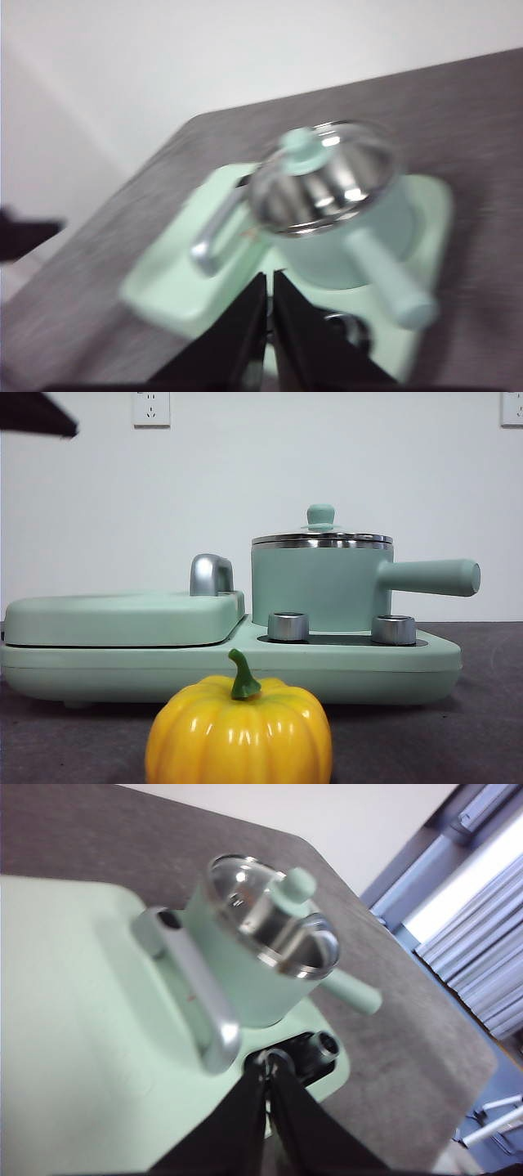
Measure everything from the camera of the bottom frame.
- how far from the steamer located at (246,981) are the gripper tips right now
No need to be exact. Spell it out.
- Twenty centimetres
